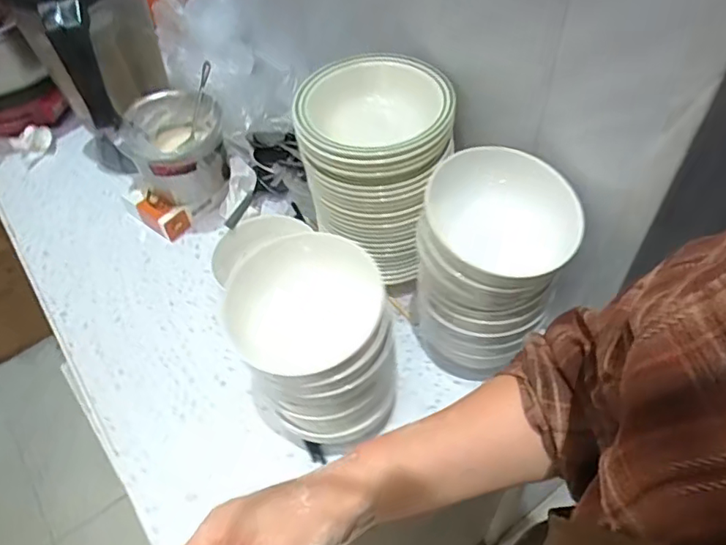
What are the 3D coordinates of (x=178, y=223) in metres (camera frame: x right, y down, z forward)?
(-0.243, -0.065, 0.749)

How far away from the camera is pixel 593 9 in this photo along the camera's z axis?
1.199 feet

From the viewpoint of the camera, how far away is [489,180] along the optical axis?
1.663ft

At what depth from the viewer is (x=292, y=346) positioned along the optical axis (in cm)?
46.4

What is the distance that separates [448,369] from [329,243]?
22.2cm

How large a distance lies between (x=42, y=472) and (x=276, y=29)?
1318 millimetres

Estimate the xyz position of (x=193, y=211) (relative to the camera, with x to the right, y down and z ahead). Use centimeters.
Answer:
(-22.6, -8.2, 76.3)

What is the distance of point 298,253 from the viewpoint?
0.493 meters

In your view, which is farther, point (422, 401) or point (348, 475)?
point (422, 401)

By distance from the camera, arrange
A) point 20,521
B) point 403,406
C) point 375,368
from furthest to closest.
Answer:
1. point 20,521
2. point 403,406
3. point 375,368

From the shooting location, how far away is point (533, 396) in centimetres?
34.9

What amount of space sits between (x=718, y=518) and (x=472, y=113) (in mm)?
556

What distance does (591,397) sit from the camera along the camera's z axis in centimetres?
33.6

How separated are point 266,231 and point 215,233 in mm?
111

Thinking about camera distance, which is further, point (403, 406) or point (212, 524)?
point (403, 406)

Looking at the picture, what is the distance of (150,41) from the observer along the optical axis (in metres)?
0.749

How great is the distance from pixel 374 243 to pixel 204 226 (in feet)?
0.910

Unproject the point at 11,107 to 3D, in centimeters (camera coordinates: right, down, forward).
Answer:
(-54.4, -25.5, 88.2)

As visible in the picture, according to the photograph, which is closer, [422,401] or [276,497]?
[276,497]

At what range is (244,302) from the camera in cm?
46.5

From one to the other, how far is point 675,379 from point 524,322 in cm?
32.5

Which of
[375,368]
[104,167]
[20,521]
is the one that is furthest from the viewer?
[20,521]

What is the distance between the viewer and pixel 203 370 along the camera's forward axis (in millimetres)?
638
